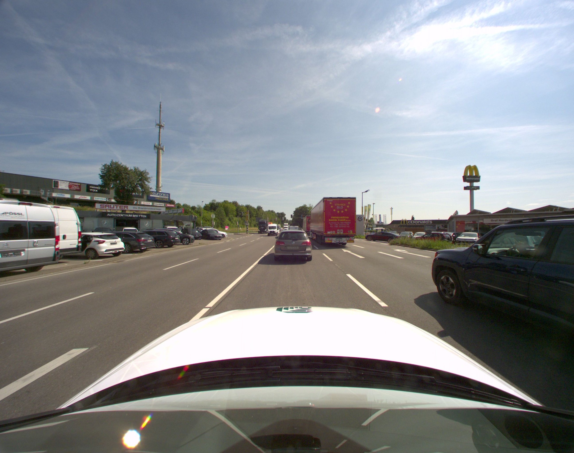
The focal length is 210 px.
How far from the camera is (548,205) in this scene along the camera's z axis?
22461 mm

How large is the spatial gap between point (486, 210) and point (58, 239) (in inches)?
1464

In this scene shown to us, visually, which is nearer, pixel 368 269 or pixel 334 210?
pixel 368 269

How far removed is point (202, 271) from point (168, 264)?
2910mm

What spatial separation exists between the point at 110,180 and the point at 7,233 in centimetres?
5014

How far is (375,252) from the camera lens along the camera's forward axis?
43.5 ft

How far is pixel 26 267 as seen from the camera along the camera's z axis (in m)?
7.68

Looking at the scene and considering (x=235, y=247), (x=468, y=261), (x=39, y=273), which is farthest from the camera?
(x=235, y=247)

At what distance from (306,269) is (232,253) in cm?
721

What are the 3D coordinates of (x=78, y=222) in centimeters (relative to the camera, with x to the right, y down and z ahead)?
(-1104, -16, 1118)

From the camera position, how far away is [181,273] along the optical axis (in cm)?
761

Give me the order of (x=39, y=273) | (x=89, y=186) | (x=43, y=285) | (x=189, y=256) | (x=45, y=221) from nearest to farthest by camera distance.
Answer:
(x=43, y=285) → (x=39, y=273) → (x=45, y=221) → (x=189, y=256) → (x=89, y=186)

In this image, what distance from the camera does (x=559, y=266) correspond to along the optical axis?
2500 millimetres

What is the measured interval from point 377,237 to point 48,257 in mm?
28566

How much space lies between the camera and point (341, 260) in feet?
32.7

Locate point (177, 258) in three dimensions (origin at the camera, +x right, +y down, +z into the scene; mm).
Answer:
(-6256, 1802, 11864)

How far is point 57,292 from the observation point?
5563mm

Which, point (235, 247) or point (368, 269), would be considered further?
point (235, 247)

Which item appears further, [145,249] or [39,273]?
[145,249]

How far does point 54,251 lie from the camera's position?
8.63 metres

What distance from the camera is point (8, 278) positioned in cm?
697

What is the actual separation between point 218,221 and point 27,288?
69127mm

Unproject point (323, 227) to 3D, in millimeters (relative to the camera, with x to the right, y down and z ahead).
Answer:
(2525, 205, 16478)
